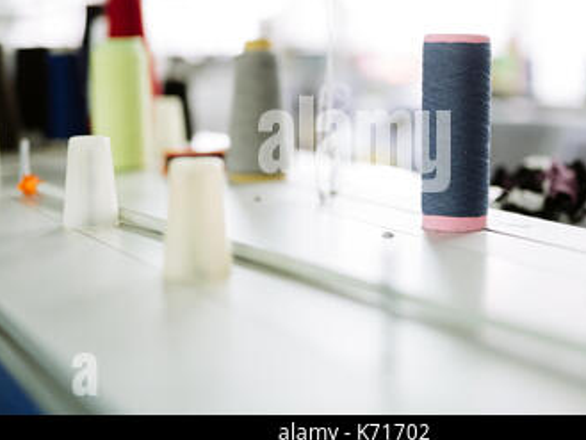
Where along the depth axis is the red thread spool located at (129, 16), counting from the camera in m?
1.16 meters
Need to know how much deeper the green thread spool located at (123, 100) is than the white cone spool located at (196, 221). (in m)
0.38 meters
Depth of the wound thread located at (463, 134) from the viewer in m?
0.81 meters
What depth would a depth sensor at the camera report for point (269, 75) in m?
1.08 meters
